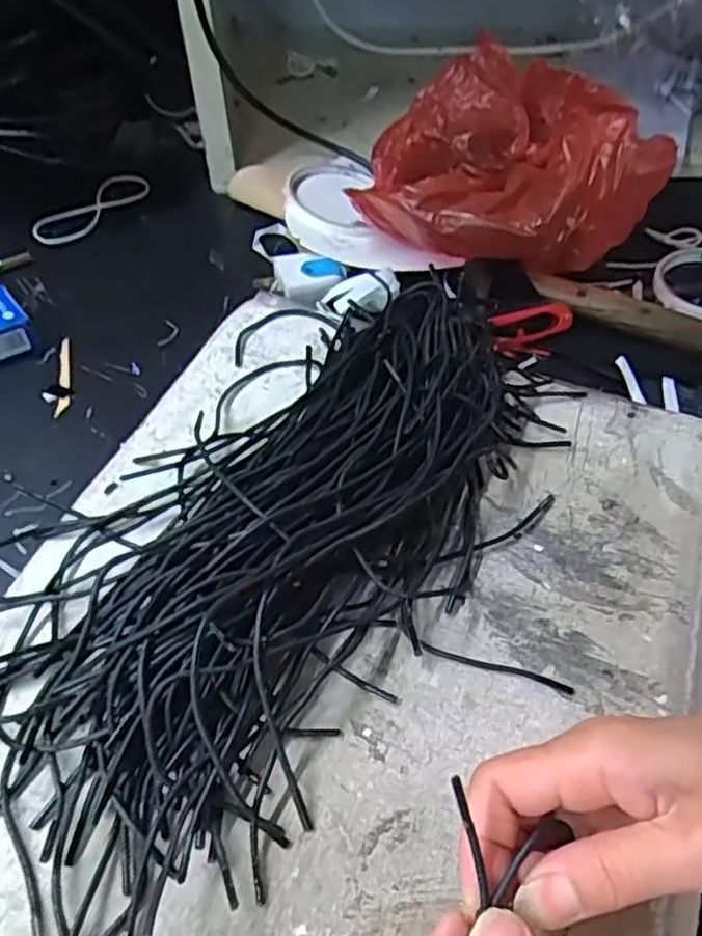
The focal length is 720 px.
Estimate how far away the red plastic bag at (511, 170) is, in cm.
49.9
